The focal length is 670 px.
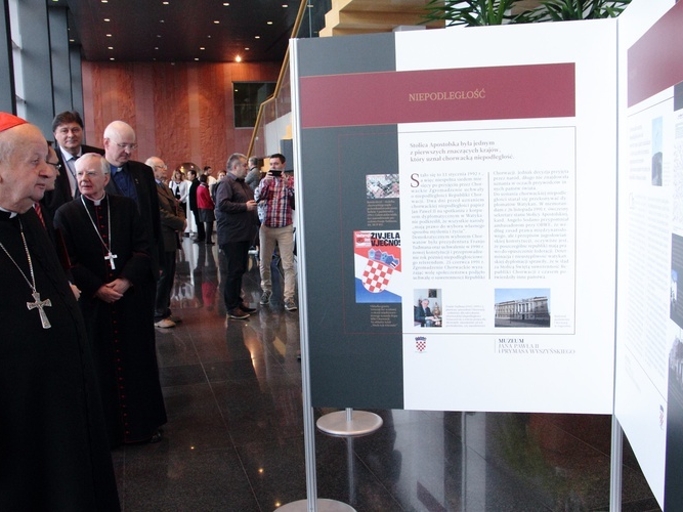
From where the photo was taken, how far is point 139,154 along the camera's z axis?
21891 millimetres

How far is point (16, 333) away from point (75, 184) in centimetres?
256

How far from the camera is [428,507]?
2914 mm

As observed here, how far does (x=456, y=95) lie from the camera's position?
232 centimetres

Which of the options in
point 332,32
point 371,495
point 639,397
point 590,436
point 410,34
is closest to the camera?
point 639,397

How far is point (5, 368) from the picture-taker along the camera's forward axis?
1972 mm

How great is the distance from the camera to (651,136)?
1.74m

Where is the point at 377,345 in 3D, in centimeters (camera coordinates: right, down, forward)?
(13, 33, 247)

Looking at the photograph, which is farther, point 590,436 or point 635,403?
point 590,436

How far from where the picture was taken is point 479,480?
10.4 ft

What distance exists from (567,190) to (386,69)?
29.7 inches

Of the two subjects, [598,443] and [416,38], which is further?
[598,443]

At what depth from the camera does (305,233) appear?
246 cm

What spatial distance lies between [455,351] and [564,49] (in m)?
1.11

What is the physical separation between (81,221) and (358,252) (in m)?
1.76

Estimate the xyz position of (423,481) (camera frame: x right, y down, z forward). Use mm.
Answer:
(388, 1069, 3172)

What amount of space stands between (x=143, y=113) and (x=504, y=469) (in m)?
20.7

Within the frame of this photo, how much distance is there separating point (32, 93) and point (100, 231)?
8.95 metres

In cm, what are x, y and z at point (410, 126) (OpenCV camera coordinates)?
(24, -46, 236)

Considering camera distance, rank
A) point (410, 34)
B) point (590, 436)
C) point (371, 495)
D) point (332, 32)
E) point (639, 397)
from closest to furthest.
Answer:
point (639, 397) → point (410, 34) → point (371, 495) → point (590, 436) → point (332, 32)

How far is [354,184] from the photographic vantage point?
242 cm

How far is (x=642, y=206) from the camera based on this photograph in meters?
1.87

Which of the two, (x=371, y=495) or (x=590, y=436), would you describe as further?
(x=590, y=436)
